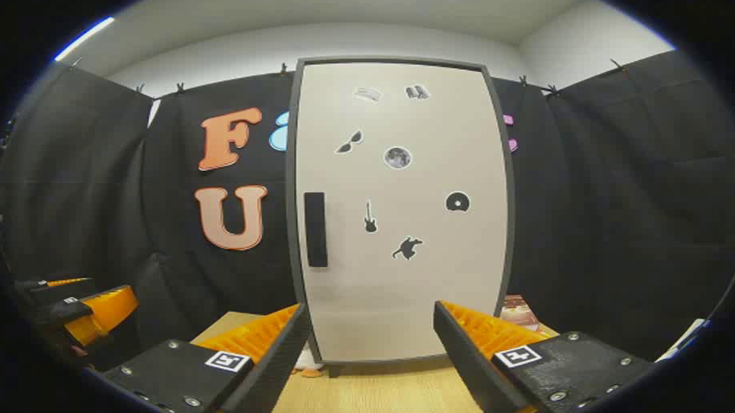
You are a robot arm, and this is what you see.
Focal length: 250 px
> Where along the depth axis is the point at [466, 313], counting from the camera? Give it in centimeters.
11.8 centimeters
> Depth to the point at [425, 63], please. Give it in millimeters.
391 millimeters
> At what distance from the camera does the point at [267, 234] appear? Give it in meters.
0.853 meters
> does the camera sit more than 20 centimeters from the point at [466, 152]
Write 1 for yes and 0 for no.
1
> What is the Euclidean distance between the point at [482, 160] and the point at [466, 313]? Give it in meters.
0.355 meters
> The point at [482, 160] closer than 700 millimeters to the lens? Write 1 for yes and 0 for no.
1
